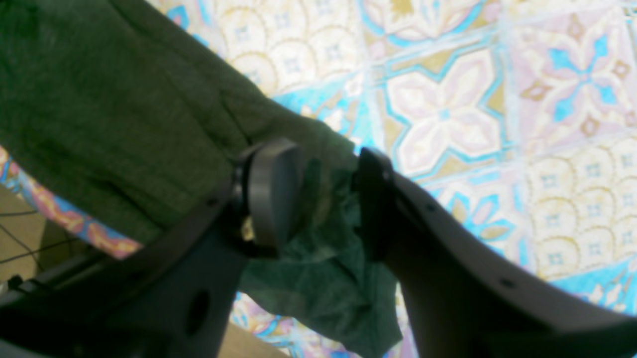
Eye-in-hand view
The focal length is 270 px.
At what distance from the camera does the spot at <189, 284> appear (cm)? Use a full sentence. Answer: The z-distance from the camera to the spot at <189, 284> is 6.5 cm.
How much distance separates the camera from the spot at <463, 24> (cm)? Use a full sentence. Answer: The spot at <463, 24> sits 16.9 cm from the camera.
What's nearer the camera in this picture, the spot at <197, 80> or the spot at <188, 228>? Use a full sentence. Answer: For the spot at <197, 80> versus the spot at <188, 228>, closer to the camera is the spot at <188, 228>.
Depth-wise, the spot at <625, 85> or the spot at <411, 199>: which comes first? Use a full sentence. Answer: Of the spot at <625, 85> and the spot at <411, 199>, the lower depth value goes to the spot at <411, 199>.
What is the true 3D distance from the spot at <625, 85> to the spot at <463, 24> (cm)? Use a full sentence. Answer: Between the spot at <625, 85> and the spot at <463, 24>, the distance is 11.3 cm.
How long would a straight line from the spot at <411, 199> to the spot at <197, 80> be (cm)? Use a full sentence. Answer: Between the spot at <411, 199> and the spot at <197, 80>, the distance is 14.6 cm.
How far away does the spot at <229, 133> sit from the point where this was shot (cm)? Use a full sentence. Answer: The spot at <229, 133> lies at roughly 16.8 cm from the camera.
